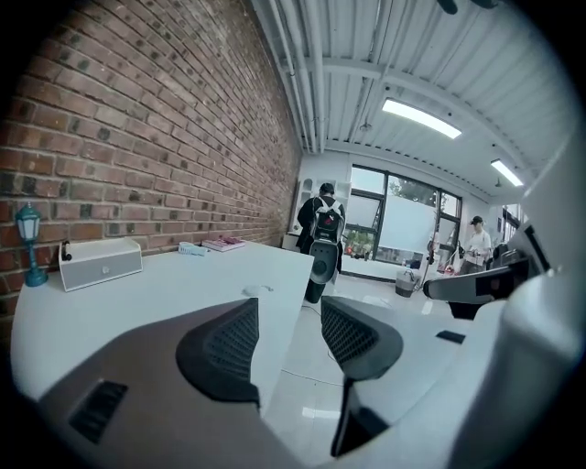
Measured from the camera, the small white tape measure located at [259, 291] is 0.40 meters away.
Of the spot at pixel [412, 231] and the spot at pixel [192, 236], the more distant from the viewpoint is the spot at pixel [412, 231].
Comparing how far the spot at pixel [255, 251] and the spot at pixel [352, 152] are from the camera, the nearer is the spot at pixel [255, 251].
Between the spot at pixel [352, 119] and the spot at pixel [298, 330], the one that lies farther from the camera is the spot at pixel [352, 119].
